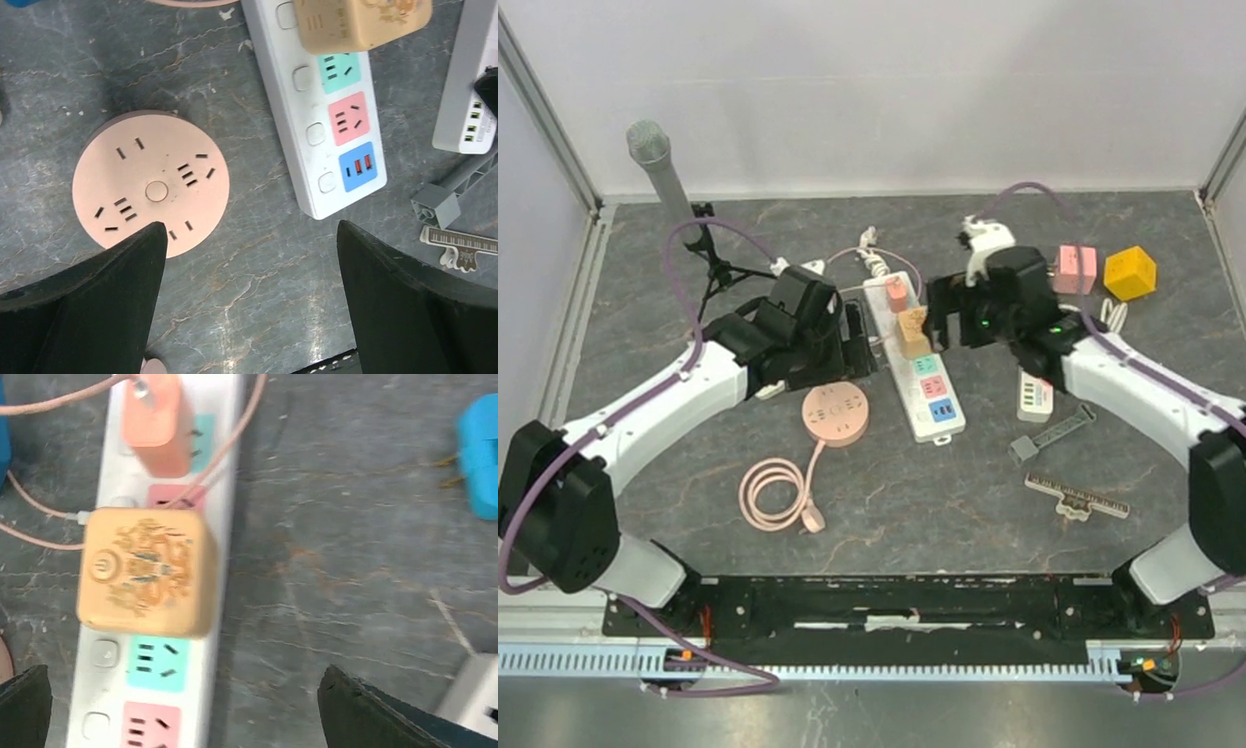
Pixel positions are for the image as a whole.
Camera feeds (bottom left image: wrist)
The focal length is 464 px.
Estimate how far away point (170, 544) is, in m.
0.203
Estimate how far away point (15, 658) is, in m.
0.309
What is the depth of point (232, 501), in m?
0.290
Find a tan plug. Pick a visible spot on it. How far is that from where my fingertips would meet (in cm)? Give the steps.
Where the fingertips would meet: pixel (184, 674), depth: about 15.0 cm
Tan plug: pixel (148, 572), depth: about 20.4 cm
Forward = object depth - fingertip depth = 20.4 - 15.0 = 5.4 cm
Right of the fingertips: about -1.6 cm
Down from the fingertips: about -3.8 cm
Straight-line distance = sqrt(forward^2 + right^2 + down^2) = sqrt(5.4^2 + (-1.6)^2 + (-3.8)^2) = 6.8 cm
